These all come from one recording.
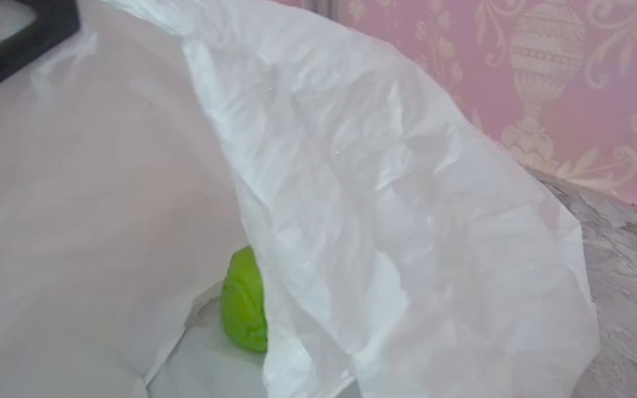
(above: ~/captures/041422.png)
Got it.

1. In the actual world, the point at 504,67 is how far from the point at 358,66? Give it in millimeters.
505
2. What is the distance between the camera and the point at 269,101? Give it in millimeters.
177
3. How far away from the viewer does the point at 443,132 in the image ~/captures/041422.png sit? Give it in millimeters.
240
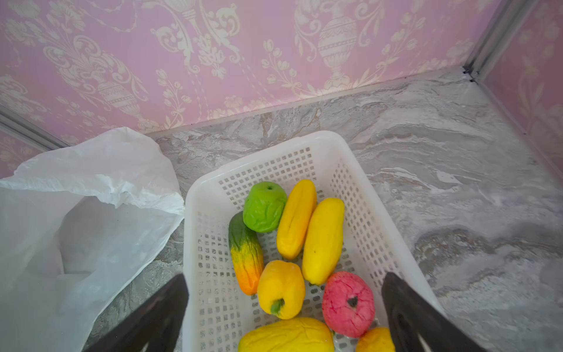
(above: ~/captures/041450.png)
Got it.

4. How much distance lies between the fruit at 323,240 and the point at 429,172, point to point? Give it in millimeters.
237
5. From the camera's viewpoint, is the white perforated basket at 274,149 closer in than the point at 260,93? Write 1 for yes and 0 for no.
1
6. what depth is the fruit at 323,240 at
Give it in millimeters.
285
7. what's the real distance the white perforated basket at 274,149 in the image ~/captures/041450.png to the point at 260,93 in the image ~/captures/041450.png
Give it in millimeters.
253
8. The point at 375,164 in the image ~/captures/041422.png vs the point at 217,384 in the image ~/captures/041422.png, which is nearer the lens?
point at 375,164 in the image ~/captures/041422.png
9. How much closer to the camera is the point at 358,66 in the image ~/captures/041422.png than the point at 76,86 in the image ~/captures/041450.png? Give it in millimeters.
267
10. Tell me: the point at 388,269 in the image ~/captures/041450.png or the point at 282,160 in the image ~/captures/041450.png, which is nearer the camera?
point at 388,269 in the image ~/captures/041450.png
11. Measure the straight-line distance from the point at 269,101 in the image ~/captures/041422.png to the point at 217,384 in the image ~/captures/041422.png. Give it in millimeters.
276
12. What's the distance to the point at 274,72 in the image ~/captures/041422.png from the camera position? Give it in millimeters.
194
